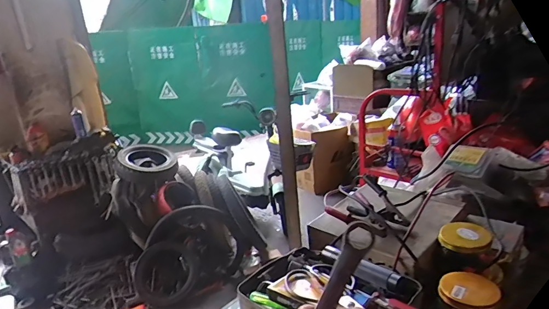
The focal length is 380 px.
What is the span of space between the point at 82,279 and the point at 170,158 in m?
0.93

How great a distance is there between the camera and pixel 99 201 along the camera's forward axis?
243.3 centimetres

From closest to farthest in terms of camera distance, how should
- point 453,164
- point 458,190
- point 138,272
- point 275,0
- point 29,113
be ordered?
point 275,0
point 458,190
point 453,164
point 138,272
point 29,113

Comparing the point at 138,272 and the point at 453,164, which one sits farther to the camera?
the point at 138,272

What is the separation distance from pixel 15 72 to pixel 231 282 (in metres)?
1.90

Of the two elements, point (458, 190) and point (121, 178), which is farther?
point (121, 178)

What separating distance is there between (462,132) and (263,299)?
1.04 m

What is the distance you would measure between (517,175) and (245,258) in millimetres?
1981

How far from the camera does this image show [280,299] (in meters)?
0.58

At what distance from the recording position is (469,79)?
1.34 meters

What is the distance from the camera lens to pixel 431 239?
721mm

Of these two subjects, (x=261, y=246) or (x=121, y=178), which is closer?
(x=121, y=178)

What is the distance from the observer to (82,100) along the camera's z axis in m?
2.54

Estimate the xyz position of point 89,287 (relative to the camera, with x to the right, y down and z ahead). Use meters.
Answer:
(-1.106, 0.792, 2.241)

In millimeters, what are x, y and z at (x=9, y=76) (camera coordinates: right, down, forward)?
(-1654, -487, 2347)

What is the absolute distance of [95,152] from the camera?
2.44m

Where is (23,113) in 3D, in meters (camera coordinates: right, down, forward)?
(-1.623, -0.267, 2.429)

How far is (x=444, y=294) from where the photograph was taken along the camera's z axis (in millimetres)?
597

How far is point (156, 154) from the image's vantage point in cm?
264.5

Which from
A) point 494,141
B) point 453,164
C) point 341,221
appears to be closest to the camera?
point 341,221

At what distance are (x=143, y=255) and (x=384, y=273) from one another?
6.349 ft

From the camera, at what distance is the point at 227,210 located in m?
2.43

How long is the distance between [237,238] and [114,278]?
83.3cm
